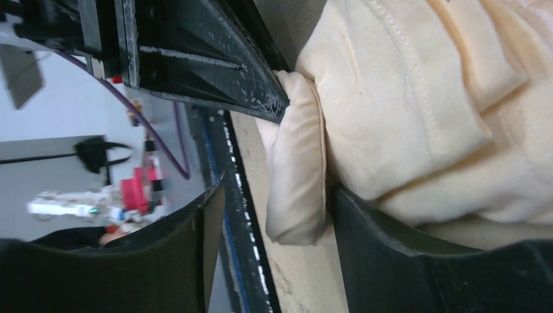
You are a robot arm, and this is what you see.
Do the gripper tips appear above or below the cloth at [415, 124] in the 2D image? Below.
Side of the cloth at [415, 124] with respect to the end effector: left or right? Right.
